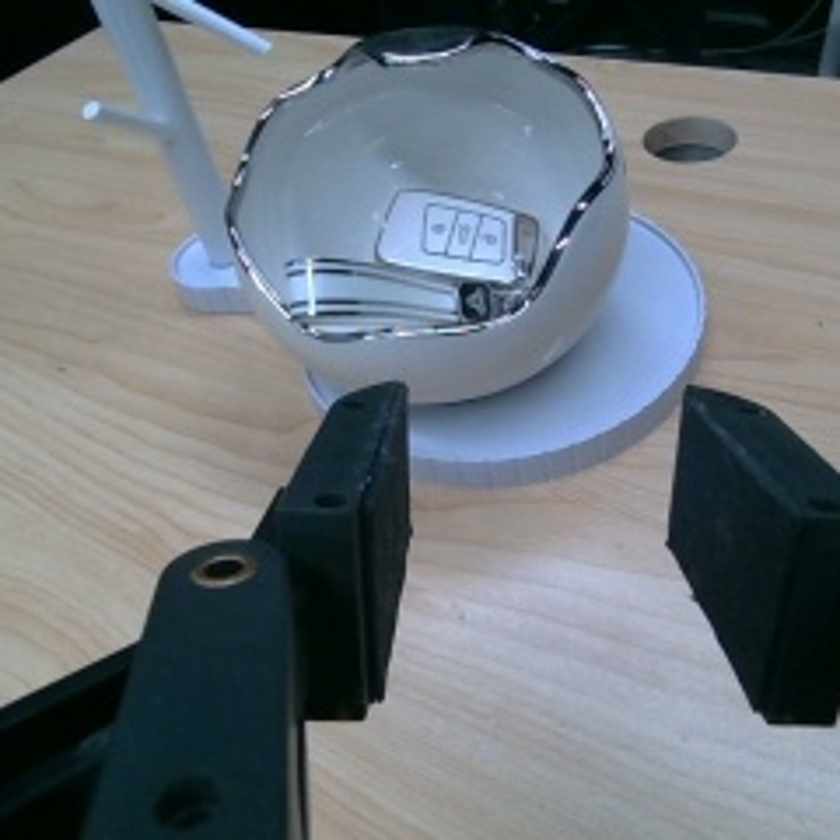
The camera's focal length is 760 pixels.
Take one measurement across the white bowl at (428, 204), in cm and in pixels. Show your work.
Real size ≈ 13.2 cm
Edge pixels: (229, 215), (628, 215)
Size in pixels = 628 - 229 = 399 px
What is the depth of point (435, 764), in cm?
21.1
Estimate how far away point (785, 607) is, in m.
0.08
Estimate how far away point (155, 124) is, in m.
0.31
